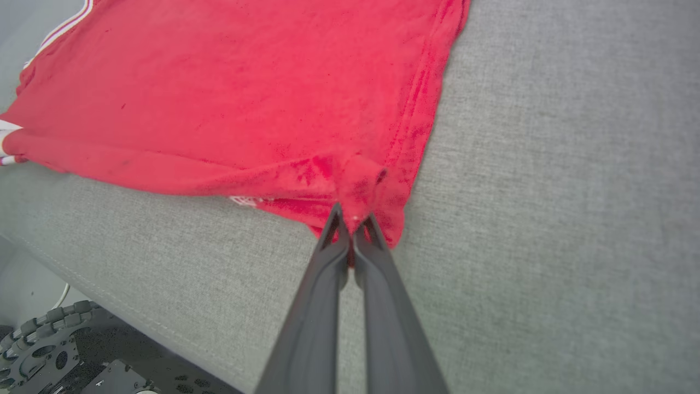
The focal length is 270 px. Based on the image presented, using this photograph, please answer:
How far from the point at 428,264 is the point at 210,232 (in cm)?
12.5

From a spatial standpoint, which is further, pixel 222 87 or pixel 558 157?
pixel 222 87

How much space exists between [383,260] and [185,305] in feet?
0.45

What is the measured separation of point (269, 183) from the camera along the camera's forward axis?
0.460 feet

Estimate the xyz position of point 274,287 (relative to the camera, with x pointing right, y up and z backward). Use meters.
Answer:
(-0.039, -0.050, -0.140)

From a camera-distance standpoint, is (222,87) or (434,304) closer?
(434,304)

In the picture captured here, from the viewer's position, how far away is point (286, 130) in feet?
0.53

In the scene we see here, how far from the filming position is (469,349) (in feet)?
0.36

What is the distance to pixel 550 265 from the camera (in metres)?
0.11

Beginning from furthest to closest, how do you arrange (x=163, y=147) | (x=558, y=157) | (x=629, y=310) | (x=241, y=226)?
(x=163, y=147)
(x=241, y=226)
(x=558, y=157)
(x=629, y=310)

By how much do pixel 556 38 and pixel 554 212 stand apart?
104mm

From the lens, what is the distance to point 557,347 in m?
0.10

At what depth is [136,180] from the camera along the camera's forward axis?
180 mm

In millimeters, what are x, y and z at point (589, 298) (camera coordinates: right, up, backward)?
(100, -44, -106)

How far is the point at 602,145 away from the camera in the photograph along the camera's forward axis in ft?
0.40

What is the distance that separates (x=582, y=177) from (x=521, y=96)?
50 mm

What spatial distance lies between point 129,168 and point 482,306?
9.19 inches

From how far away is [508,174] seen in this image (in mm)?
128

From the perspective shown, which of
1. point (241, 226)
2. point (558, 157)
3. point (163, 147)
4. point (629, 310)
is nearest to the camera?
point (629, 310)

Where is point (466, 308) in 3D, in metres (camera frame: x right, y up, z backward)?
(0.052, -0.052, -0.116)

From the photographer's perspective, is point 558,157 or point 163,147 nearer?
point 558,157

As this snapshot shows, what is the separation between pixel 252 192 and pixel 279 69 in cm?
9.0

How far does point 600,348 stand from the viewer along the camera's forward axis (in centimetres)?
10.0
